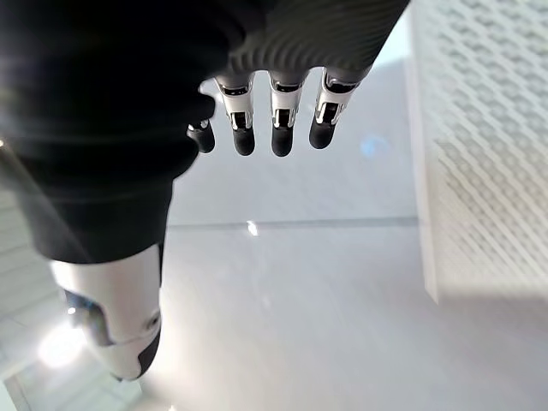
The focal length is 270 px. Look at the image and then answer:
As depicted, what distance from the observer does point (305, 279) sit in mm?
943

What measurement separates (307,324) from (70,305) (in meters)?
1.014

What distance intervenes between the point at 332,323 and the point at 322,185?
1.538 feet

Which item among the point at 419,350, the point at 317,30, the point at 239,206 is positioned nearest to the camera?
the point at 317,30

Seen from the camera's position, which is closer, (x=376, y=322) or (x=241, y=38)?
(x=241, y=38)

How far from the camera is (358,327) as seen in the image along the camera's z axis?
2.822 ft

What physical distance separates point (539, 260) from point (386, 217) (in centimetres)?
49.9

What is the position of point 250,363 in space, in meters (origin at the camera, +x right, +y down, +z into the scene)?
(-0.047, 0.663, 1.233)

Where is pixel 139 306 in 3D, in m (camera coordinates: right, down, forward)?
(-0.031, 0.023, 0.070)

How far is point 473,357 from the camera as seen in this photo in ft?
2.245

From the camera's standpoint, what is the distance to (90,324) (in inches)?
2.54

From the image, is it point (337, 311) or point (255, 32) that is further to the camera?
point (337, 311)

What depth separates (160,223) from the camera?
64 millimetres

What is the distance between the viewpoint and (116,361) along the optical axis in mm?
74

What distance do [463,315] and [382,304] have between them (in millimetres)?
193

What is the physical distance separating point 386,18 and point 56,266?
0.105 meters

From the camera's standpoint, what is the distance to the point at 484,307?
649mm

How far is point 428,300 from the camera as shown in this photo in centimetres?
72.1

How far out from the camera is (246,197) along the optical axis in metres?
1.021

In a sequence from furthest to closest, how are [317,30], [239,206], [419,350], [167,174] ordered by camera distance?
[239,206]
[419,350]
[317,30]
[167,174]

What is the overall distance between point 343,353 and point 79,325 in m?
1.007

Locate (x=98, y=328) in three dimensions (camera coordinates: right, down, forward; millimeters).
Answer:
(-40, 27, 66)

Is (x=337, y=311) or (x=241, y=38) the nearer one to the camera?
(x=241, y=38)
